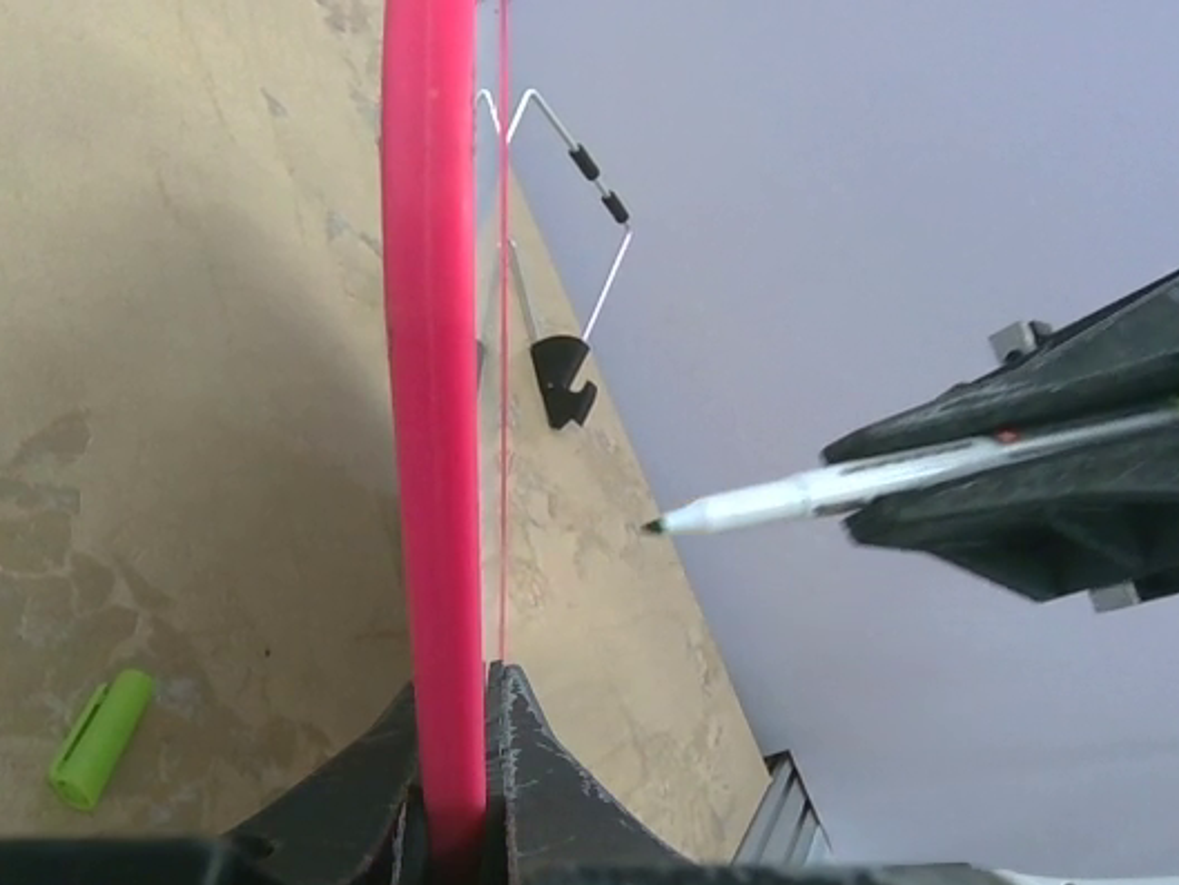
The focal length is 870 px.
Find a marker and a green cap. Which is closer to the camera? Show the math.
Marker: pixel (836, 489), depth ~ 17.2 cm
Green cap: pixel (99, 736), depth ~ 24.2 cm
Compare the depths: 17.2 < 24.2
Closer to the camera: marker
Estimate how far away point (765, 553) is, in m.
0.76
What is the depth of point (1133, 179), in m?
0.61
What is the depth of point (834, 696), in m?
0.75
